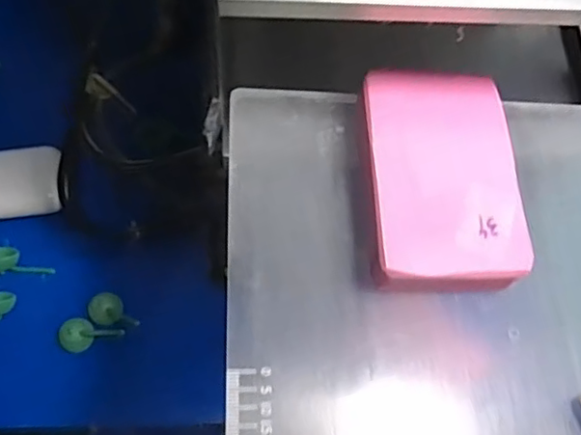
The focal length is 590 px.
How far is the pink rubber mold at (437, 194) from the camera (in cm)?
18.6
